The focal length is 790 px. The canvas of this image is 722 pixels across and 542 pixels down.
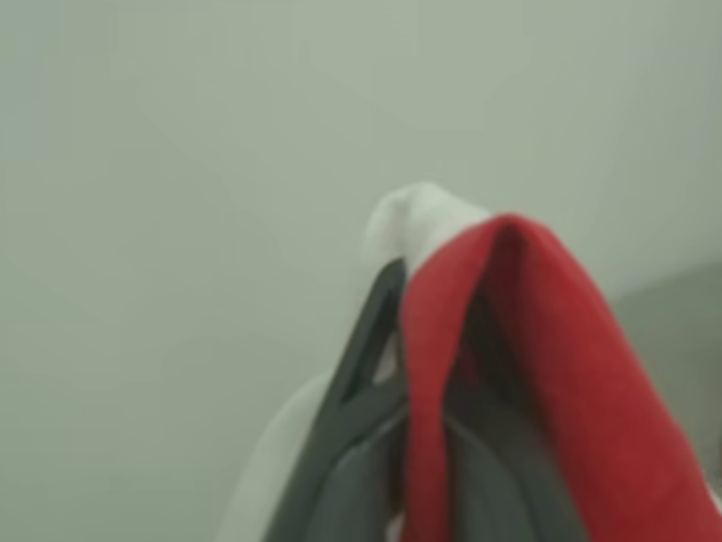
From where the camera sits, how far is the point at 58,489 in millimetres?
539

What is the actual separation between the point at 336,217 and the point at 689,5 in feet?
1.501

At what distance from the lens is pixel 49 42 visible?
16.87 inches

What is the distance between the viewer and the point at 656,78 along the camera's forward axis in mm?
775

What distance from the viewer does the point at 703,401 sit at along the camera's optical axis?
1.880 feet

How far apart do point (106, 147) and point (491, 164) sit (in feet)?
1.106

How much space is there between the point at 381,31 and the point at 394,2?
0.076 feet

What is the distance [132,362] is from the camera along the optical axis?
0.537 meters

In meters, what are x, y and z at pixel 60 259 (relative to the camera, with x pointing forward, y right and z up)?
(0.480, -0.178, 0.007)

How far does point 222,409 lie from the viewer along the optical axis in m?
0.597

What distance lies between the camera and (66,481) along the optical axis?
539mm

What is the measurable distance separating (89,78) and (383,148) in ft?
0.754

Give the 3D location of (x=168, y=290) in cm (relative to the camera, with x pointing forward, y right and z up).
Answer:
(53.3, -12.7, -1.2)

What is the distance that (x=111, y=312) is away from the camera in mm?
513

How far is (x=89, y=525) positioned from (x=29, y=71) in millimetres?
313

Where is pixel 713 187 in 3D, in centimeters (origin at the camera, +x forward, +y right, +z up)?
(92.3, 43.3, 10.1)

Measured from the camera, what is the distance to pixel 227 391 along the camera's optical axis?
59.5cm

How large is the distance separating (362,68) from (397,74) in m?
0.035
